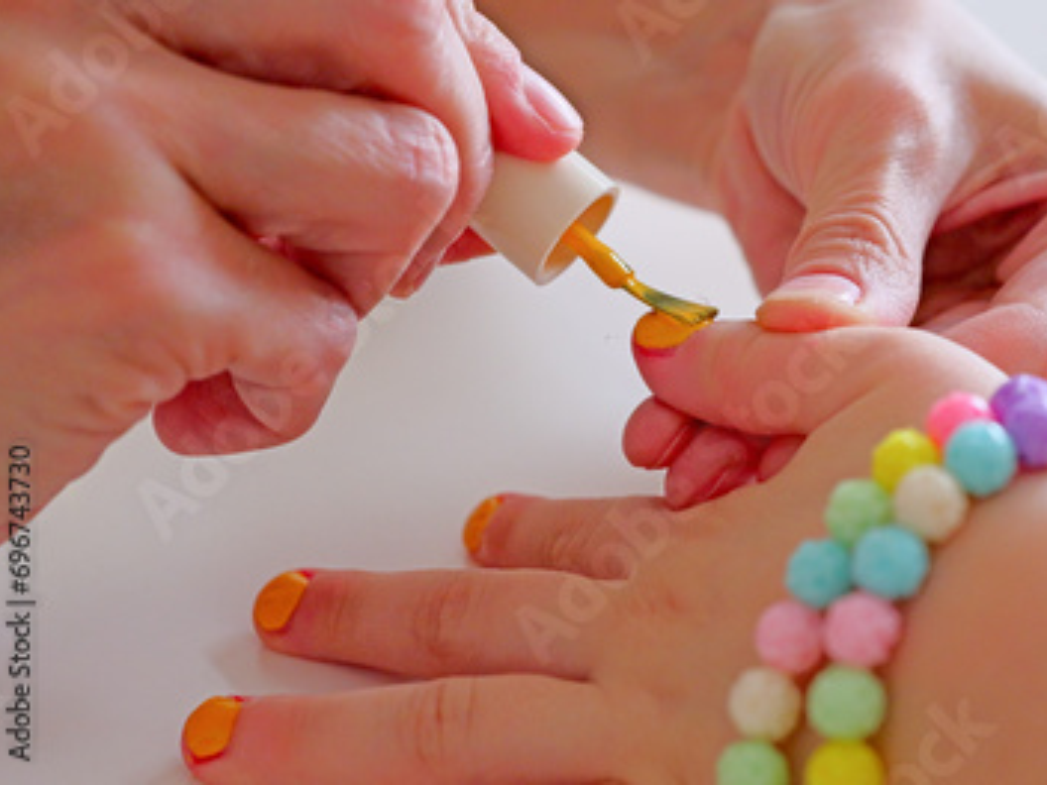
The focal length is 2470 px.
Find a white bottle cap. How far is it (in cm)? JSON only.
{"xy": [542, 209], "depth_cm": 30.6}
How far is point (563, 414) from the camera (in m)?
0.370
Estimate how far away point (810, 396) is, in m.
0.305
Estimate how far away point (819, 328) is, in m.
0.310
